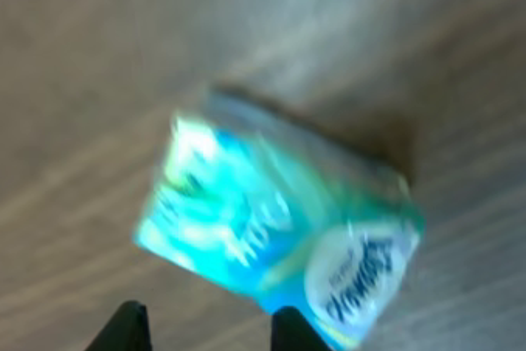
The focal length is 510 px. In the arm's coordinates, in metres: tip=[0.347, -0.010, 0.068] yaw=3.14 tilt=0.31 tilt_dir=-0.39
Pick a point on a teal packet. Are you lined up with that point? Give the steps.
Teal packet: pixel (281, 215)
Where the gripper would land: (268, 232)
Gap right in the picture ~ 0.002 m
Gap up in the picture ~ 0.004 m
Picture right, in the arm's axes = (cos(yaw), sin(yaw)) = (cos(3.14), sin(3.14)) = (-1.000, 0.002)
Picture up, in the arm's axes = (-sin(yaw), cos(yaw)) = (-0.002, -1.000)
Move = gap right * picture right + gap up * picture up = 0.002 * (-1.000, 0.002) + 0.004 * (-0.002, -1.000) = (-0.002, -0.004) m
New position = tip + move = (0.347, -0.010) + (-0.002, -0.004) = (0.345, -0.014) m
Length of the move = sqrt((-0.002)**2 + (-0.004)**2) = 0.004 m
Lined up (within 0.02 m)? 0.004 < 0.02, so yes
